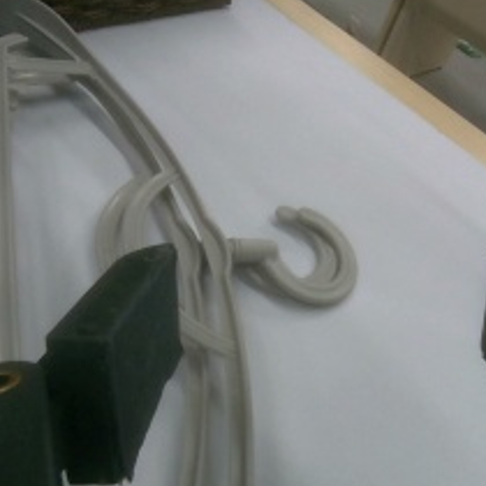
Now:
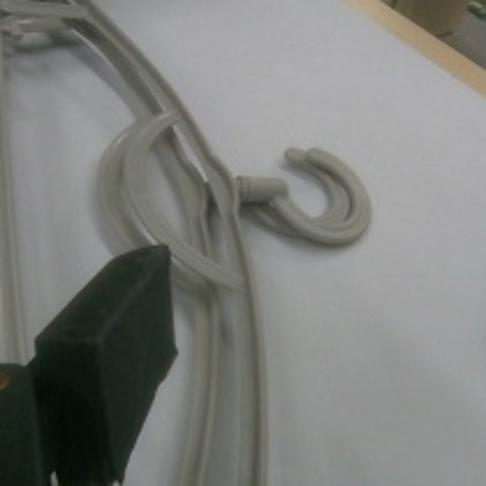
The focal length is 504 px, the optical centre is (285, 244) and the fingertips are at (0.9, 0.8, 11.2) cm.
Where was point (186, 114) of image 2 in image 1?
[182, 173]
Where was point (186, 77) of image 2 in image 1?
[183, 133]
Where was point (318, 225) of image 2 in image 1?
[306, 286]
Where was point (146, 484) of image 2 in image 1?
out of view
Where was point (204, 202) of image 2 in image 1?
[198, 262]
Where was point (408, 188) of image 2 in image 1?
[393, 247]
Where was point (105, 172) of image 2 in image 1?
[103, 229]
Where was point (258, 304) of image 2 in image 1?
[247, 367]
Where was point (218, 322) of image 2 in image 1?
[208, 385]
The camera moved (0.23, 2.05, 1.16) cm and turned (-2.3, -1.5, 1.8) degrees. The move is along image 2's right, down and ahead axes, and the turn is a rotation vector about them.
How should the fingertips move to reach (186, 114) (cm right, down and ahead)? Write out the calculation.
In image 1: (182, 173)
Lens distortion: small
Corrected for the turn = (182, 173) rotated by (2.3, 1.5, -1.8) degrees = (193, 156)
Disparity in y = 156 − 114 = 42 px
Pixels from centre = 156 − 244 = -88 px
Depth = (focal length × move down − pixels from centre × move ahead) ÷ disparity = (504 × 2.05 − (-88) × 1.16) ÷ 42 = (1033.2 − (-102.08)) ÷ 42 = 1135.28 ÷ 42 = 27.0 cm
Right of the camera = (x − centre x) × depth ÷ focal length = (186 − 285) × 27.0 ÷ 504 = -5.3 cm
Down from the camera = (y − centre y) × depth ÷ focal length = (114 − 244) × 27.0 ÷ 504 = -7.0 cm
From the fingertips = (right, down, depth) − fingertips = (-5.3, -7.0, 27.0) − (0.9, 0.8, 11.2) = (-6.2, -7.8, 15.8) cm
Between the fingers? no
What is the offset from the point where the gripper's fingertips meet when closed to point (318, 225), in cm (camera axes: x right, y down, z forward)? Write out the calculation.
In image 1: (306, 286)
Lens distortion: small
Corrected for the turn = (306, 286) rotated by (2.3, 1.5, -1.8) degrees = (320, 265)
Disparity in y = 265 − 225 = 40 px
Pixels from centre = 265 − 244 = 21 px
Depth = (focal length × move down − pixels from centre × move ahead) ÷ disparity = (504 × 2.05 − 21 × 1.16) ÷ 40 = (1033.2 − 24.36) ÷ 40 = 1008.84 ÷ 40 = 25.2 cm
Right of the camera = (x − centre x) × depth ÷ focal length = (318 − 285) × 25.2 ÷ 504 = 1.7 cm
Down from the camera = (y − centre y) × depth ÷ focal length = (225 − 244) × 25.2 ÷ 504 = -1.0 cm
From the fingertips = (right, down, depth) − fingertips = (1.7, -1.0, 25.2) − (0.9, 0.8, 11.2) = (0.8, -1.8, 14.0) cm
Between the fingers? no
